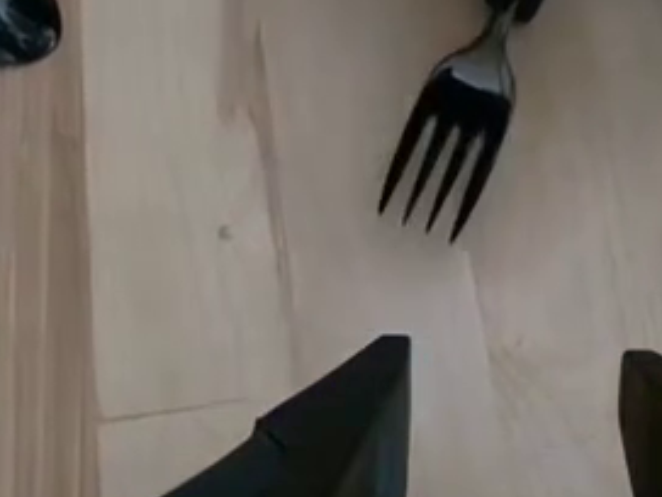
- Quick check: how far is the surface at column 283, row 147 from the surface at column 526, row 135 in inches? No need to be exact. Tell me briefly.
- Best guess: 3 inches.
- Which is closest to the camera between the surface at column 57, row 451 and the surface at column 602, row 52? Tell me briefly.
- Looks like the surface at column 57, row 451.
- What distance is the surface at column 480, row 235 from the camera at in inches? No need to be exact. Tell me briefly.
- Around 8 inches.
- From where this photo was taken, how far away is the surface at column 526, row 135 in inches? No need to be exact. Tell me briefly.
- The depth is 8 inches.
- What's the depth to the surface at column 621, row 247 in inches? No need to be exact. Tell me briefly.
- 8 inches.
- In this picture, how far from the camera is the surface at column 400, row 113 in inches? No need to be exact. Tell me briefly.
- Its depth is about 9 inches.
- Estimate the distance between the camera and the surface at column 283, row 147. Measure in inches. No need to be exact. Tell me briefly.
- It's about 8 inches away.
